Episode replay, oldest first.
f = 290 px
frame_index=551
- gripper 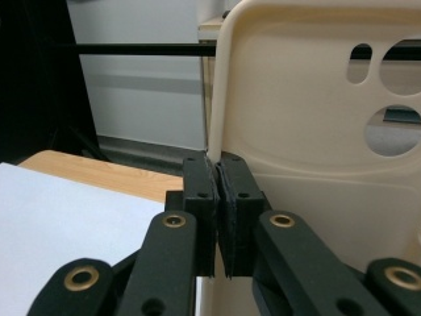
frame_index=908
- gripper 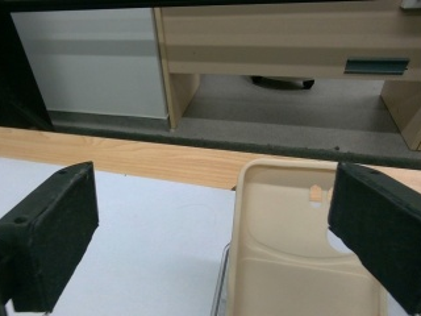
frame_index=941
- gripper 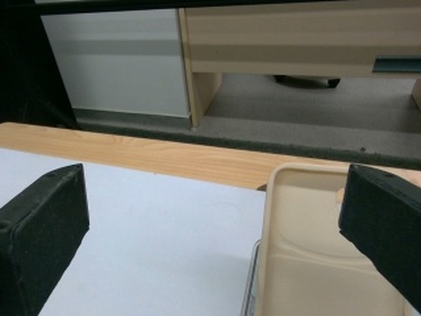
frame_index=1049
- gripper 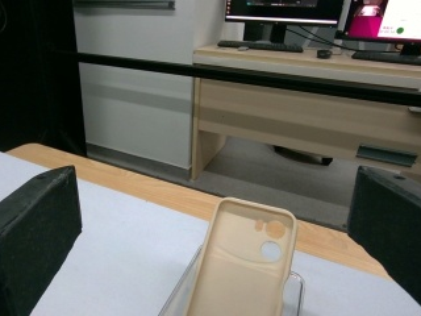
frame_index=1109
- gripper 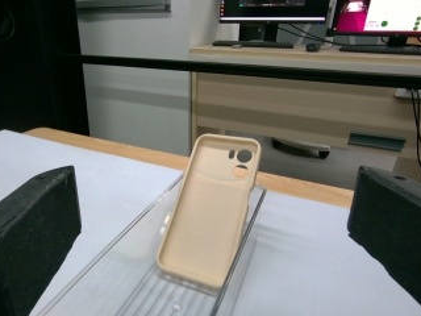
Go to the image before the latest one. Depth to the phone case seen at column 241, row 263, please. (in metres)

0.3

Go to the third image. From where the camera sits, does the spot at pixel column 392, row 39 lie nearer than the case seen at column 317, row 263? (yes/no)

no

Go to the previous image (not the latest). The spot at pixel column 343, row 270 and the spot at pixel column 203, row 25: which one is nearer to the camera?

spot at pixel column 343, row 270

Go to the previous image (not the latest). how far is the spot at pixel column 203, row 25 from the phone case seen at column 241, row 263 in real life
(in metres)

1.4

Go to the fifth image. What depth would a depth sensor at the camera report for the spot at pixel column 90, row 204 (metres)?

0.4

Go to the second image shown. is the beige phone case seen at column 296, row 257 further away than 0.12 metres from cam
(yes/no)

yes

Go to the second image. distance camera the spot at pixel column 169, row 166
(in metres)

0.4

